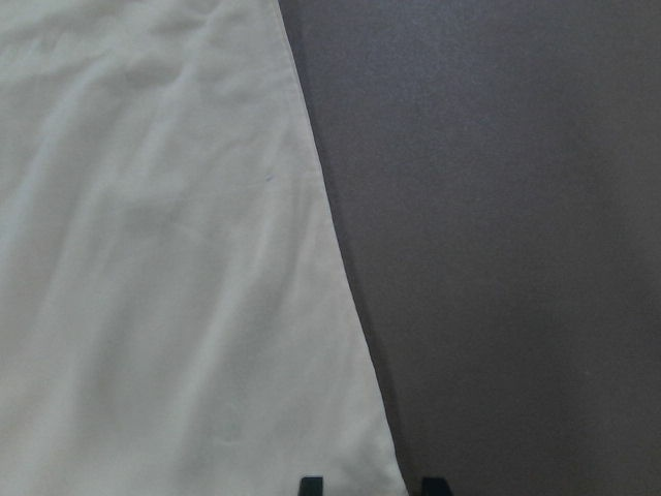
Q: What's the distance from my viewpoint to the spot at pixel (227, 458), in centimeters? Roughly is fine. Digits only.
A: 16
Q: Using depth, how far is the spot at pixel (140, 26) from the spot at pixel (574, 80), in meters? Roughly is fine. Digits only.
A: 0.18
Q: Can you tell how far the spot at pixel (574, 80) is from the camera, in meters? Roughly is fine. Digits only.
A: 0.19
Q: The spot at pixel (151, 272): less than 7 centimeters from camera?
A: No
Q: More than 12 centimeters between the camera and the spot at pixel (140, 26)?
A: Yes
